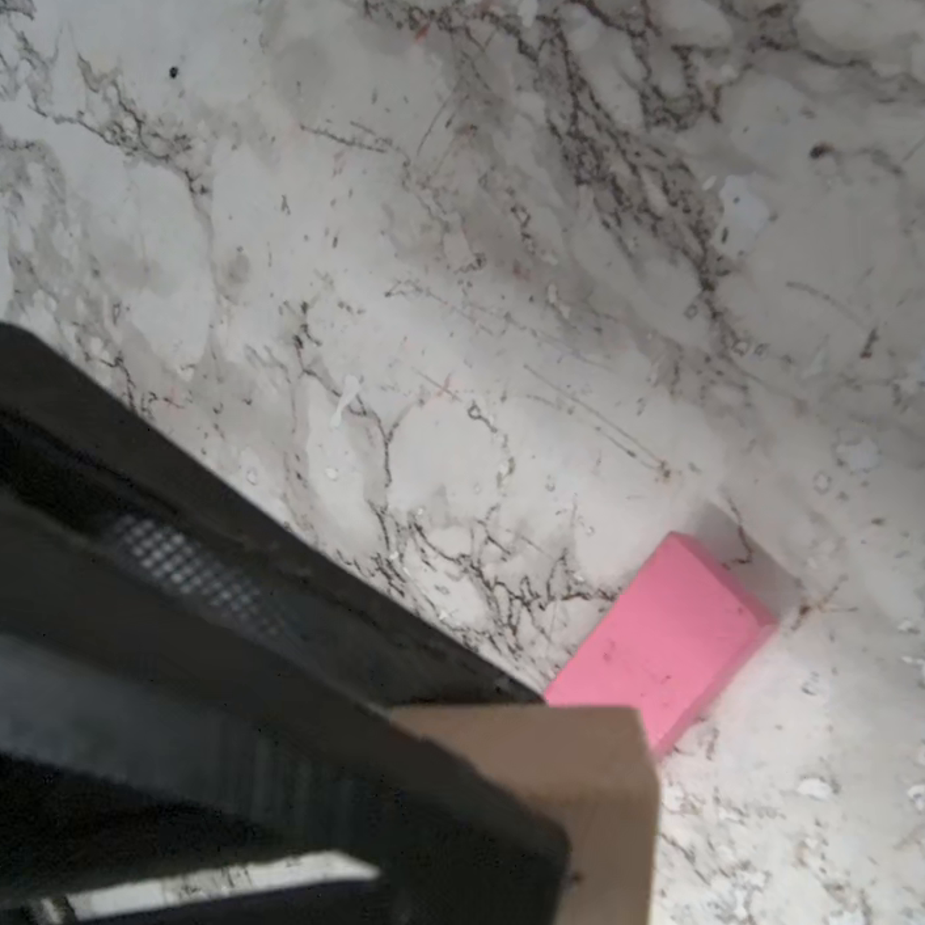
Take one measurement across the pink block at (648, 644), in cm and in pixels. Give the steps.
Physical size ≈ 2.9 cm
Opposite edges: (608, 611), (713, 698)
Apparent size = √((713 − 608)² + (698 − 611)²) = 136 px
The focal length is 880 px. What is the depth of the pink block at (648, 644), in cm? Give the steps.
Distance from the camera = focal length × physical size ÷ apparent size = 880 × 2.9 ÷ 136 = 18.8 cm
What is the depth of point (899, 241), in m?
0.188
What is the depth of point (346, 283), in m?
0.268
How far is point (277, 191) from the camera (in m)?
0.285
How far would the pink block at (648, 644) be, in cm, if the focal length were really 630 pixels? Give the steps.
Distance from the camera = focal length × physical size ÷ apparent size = 630 × 2.9 ÷ 136 = 13.4 cm
